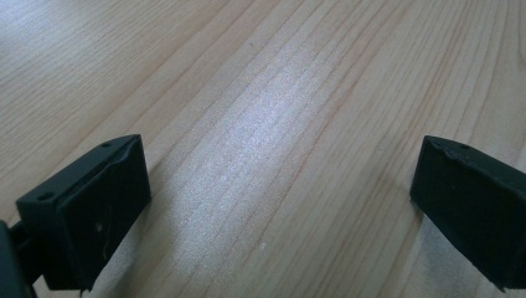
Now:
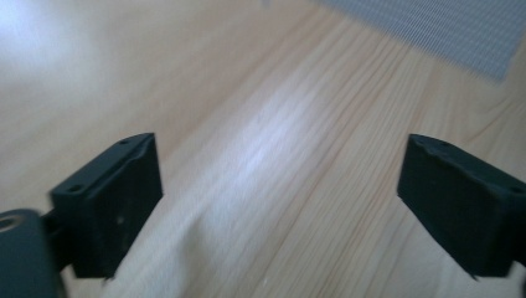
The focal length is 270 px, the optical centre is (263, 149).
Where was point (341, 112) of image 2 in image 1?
[358, 34]
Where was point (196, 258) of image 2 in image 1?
[173, 219]
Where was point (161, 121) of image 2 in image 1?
[127, 53]
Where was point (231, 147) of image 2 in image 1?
[216, 81]
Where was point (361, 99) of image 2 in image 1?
[383, 18]
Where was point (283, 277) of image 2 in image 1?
[286, 240]
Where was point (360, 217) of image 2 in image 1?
[385, 163]
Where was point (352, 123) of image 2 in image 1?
[373, 47]
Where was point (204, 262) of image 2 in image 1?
[183, 224]
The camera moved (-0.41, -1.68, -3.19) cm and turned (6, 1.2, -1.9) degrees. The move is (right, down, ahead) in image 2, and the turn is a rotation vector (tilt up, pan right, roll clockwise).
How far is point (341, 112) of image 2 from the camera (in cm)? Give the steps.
In image 1: (358, 34)
Lens distortion: small
With the camera's turn undone = (358, 34) rotated by (-6, -1.2, 1.9) degrees = (351, 70)
Shift in y = 70 - 112 = -42 px
Pixels from centre = 70 - 149 = -79 px
Depth = (focal length * move down - pixels from centre * move ahead) / shift = (270 * (-1.68) - (-79) * (-3.19)) / (-42) = (-453.6 - 252.01) / (-42) = -705.61 / (-42) = 16.8 cm
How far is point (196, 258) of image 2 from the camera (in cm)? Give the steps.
In image 1: (173, 219)
Lens distortion: small
With the camera's turn undone = (173, 219) rotated by (-6, -1.2, 1.9) degrees = (161, 247)
Shift in x = 161 - 196 = -35 px
Pixels from centre = 161 - 263 = -102 px
Depth = (focal length * move right - pixels from centre * move ahead) / shift = (270 * (-0.41) - (-102) * (-3.19)) / (-35) = (-110.7 - 325.38) / (-35) = -436.08 / (-35) = 12.5 cm
